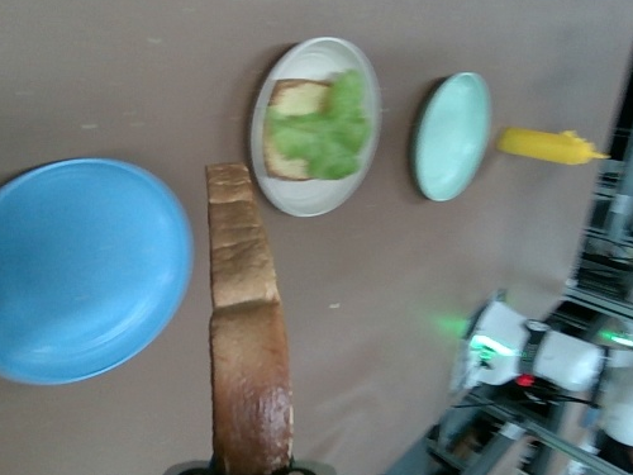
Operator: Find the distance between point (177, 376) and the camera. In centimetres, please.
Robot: 54.2 cm
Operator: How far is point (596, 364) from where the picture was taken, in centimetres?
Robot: 104.8 cm
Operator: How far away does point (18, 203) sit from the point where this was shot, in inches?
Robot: 14.3 in
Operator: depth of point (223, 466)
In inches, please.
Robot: 4.6 in
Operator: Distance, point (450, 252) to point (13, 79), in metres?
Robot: 0.794 m
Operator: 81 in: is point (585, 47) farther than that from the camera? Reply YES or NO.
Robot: NO
